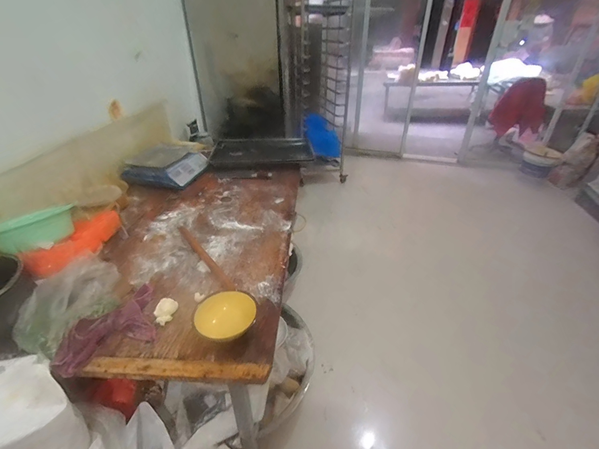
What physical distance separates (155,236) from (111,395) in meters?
0.496

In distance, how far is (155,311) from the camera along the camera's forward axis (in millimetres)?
763

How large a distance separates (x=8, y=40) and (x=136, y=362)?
1156 millimetres

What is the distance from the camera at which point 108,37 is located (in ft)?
4.267

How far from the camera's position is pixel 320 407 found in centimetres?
126.7

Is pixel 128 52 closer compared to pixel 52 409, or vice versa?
pixel 52 409

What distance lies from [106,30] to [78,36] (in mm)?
142

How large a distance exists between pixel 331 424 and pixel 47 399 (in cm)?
102.0

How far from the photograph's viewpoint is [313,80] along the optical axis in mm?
2403

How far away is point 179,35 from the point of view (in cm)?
161.5

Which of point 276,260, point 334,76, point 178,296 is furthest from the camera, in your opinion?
point 334,76

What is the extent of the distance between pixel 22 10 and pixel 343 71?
194.7 centimetres

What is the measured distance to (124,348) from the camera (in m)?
0.687

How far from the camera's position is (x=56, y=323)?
2.156 ft

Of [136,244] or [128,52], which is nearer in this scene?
[136,244]

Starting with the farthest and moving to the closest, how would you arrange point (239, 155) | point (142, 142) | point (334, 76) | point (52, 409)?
point (334, 76) → point (239, 155) → point (142, 142) → point (52, 409)

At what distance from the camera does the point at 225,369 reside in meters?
0.658

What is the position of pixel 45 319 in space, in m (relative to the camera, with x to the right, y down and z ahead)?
(-0.538, 0.202, 0.645)

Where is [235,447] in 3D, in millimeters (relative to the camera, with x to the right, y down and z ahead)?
(-189, 653, 893)

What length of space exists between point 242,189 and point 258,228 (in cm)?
29.9

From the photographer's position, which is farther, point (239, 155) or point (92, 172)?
point (239, 155)

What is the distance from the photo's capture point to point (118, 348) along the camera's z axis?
0.687 metres

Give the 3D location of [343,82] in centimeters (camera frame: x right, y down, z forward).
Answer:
(35.5, -114.8, 245.9)
